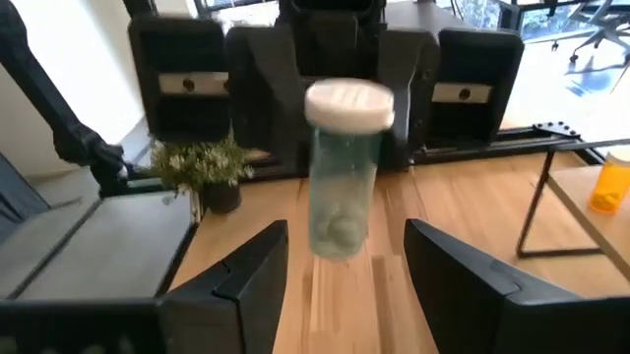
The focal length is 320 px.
1. can u tell if the orange white-capped medicine bottle at (606, 197) is left or right of gripper
Tell me briefly.
Pretty sure it's right.
2. remaining end effector advance to the orange white-capped medicine bottle at (606, 197)? No need to be exact. Tell me briefly.
Estimated 18 centimeters.
